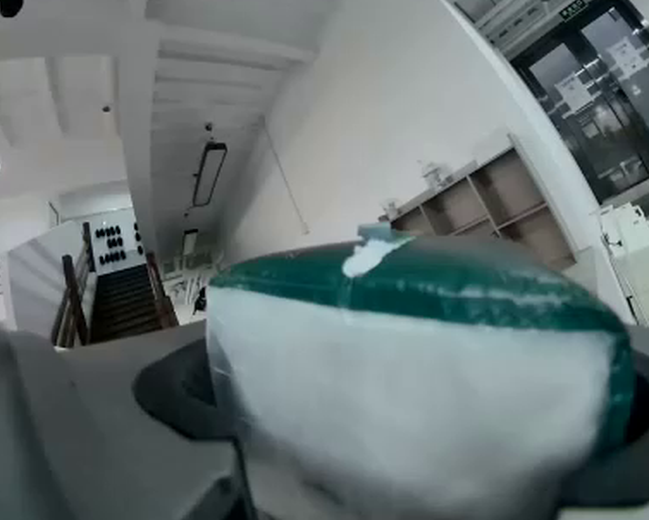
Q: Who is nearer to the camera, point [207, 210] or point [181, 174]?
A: point [181, 174]
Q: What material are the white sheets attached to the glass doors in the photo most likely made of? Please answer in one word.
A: Paper
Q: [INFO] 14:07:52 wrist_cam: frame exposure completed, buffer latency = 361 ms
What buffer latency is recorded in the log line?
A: The recorded buffer latency is 361 ms.
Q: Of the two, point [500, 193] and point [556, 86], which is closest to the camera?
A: I'd say point [500, 193].
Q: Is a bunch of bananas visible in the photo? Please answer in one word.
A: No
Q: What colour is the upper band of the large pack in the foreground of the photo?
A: The upper band of the pack is green.
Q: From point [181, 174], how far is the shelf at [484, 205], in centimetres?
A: Close to 328 cm.
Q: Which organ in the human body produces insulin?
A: Insulin is produced by the pancreas.
